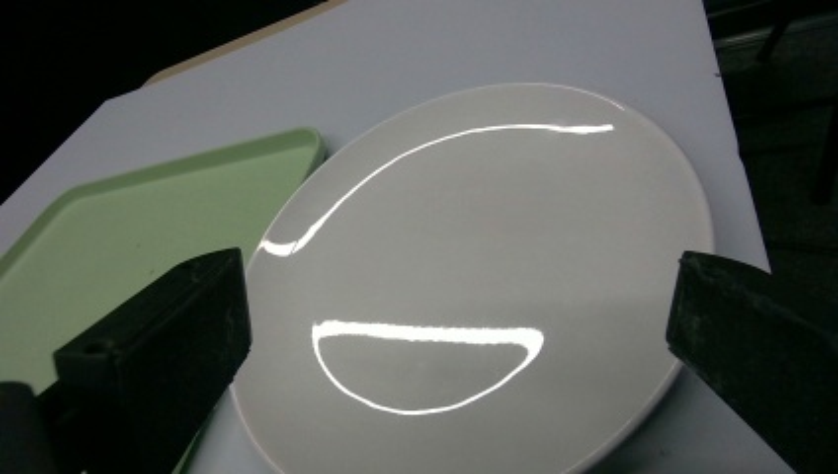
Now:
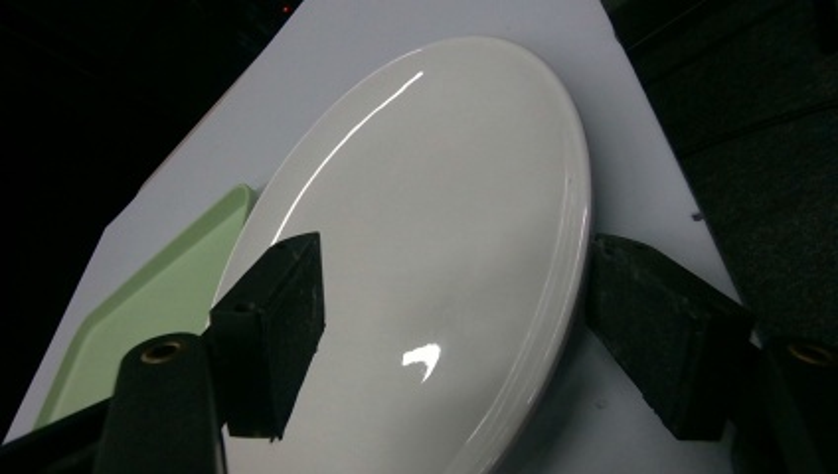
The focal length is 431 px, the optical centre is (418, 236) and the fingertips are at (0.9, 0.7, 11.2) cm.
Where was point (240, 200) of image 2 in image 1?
[304, 141]
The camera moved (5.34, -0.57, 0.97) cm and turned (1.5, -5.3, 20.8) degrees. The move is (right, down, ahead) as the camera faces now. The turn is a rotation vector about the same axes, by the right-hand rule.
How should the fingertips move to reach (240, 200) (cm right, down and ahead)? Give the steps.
Match in image 1: (304, 141)
Lens distortion: small
With the camera's turn undone = (304, 141) rotated by (-1.5, 5.3, -20.8) degrees = (322, 193)
Shift in x = 322 - 240 = 82 px
Pixels from centre = 322 - 418 = -96 px
Depth = (focal length · move right - pixels from centre · move ahead) / shift = (431 · 5.34 - (-96) · 0.97) / 82 = (2301.54 - (-93.12)) / 82 = 2394.66 / 82 = 29.2 cm
Right of the camera = (x - centre x) · depth / focal length = (240 - 418) · 29.2 / 431 = -12.1 cm
Down from the camera = (y - centre y) · depth / focal length = (200 - 236) · 29.2 / 431 = -2.4 cm
From the fingertips = (right, down, depth) - fingertips = (-12.1, -2.4, 29.2) - (0.9, 0.7, 11.2) = (-13.0, -3.1, 18.0) cm
Would the fingertips close on that exact spot? no
